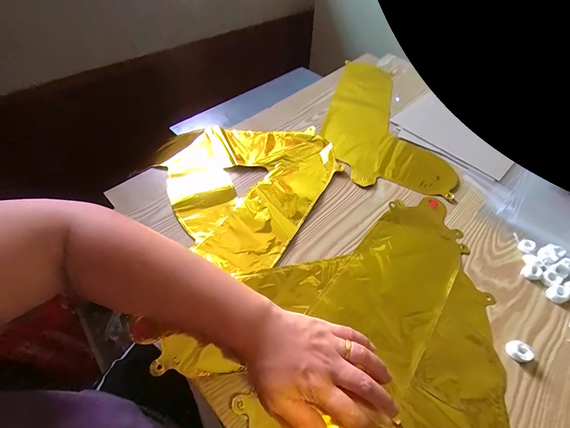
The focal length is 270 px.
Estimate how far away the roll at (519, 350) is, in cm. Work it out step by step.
Endpoints: (505, 351), (533, 352)
Actual size ≈ 3.1 cm
Apparent size = √((533 − 505)² + (352 − 351)²) = 28 px
Distance = focal length × actual size / apparent size = 270 × 3.1 / 28 = 29.9 cm
